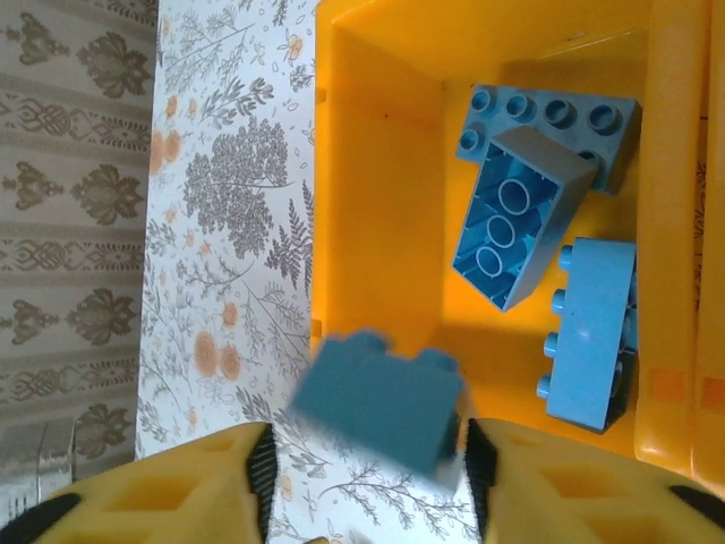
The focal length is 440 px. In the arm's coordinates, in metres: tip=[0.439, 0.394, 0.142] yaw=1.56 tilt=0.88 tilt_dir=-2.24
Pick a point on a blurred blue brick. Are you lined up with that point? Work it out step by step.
Blurred blue brick: pixel (380, 397)
Spot straight below the gripper: (371, 440)
Error right in the image ≈ 0.004 m
Error up in the image ≈ 0.010 m
Image right, in the arm's axes = (cos(yaw), sin(yaw)) = (cos(1.56), sin(1.56)) = (0.011, 1.000)
Image up, in the arm's axes = (-sin(yaw), cos(yaw)) = (-1.000, 0.011)
Move = error right × image right + error up × image up = 0.004 × (0.011, 1.000) + 0.010 × (-1.000, 0.011) = (-0.010, 0.004) m
New position = tip + move = (0.439, 0.394) + (-0.010, 0.004) = (0.429, 0.398) m
Distance to move = √((-0.010)² + 0.004²) = 0.011 m
Lined up (within 0.02 m)? 0.011 < 0.02, so yes
